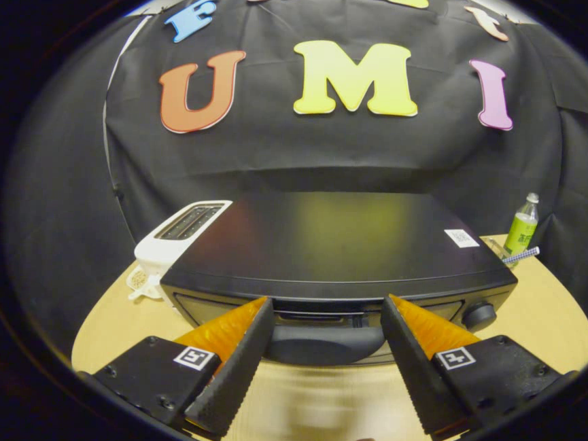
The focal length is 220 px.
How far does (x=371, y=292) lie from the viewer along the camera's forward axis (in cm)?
13.9

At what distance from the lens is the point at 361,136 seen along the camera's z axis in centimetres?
52.4

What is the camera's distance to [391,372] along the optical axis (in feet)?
0.66

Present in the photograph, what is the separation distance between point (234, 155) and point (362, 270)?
1.780 feet

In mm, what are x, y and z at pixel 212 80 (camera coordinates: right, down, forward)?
(-281, -490, 506)

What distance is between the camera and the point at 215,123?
555 mm

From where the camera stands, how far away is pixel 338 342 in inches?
4.57

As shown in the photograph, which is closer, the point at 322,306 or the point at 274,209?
the point at 322,306

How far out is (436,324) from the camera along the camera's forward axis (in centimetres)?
8.6

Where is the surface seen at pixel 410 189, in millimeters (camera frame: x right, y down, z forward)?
(327, -101, 554)

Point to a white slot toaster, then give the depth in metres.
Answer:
(179, 232), 0.319 metres

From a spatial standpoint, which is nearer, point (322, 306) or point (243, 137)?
point (322, 306)

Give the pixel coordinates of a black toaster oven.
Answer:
(337, 242)

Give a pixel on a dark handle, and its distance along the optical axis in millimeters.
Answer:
[324,341], 117 millimeters

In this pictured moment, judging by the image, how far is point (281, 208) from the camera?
29.2cm

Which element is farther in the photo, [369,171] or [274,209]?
[369,171]

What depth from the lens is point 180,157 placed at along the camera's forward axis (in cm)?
59.8

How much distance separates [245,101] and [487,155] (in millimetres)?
770

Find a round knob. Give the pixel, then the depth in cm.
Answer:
[479, 314], 12.1 cm

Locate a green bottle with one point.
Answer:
(523, 225)

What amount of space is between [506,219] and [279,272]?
33.68 inches

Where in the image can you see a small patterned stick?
(521,255)

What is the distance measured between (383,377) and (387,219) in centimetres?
24.7
